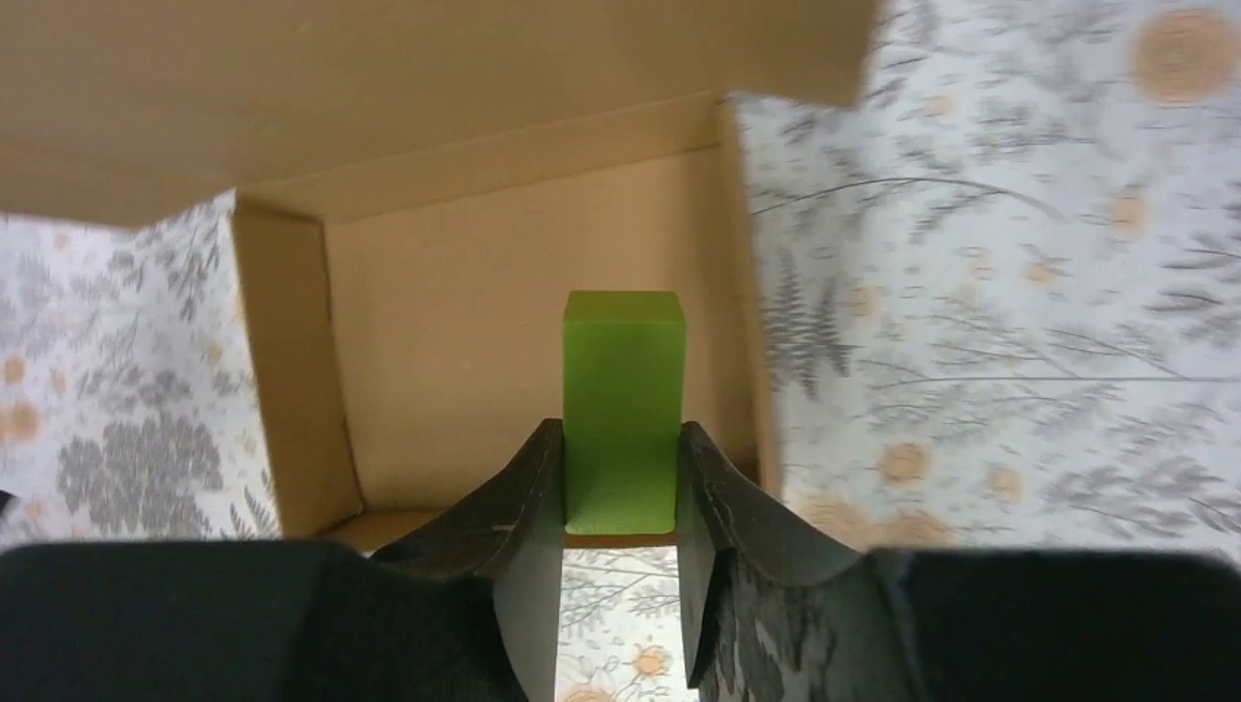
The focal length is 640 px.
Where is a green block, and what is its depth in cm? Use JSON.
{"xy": [622, 325], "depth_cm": 12.4}
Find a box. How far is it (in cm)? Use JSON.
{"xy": [471, 149], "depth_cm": 29.4}
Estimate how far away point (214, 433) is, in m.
0.418
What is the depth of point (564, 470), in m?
0.129
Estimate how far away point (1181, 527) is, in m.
0.278
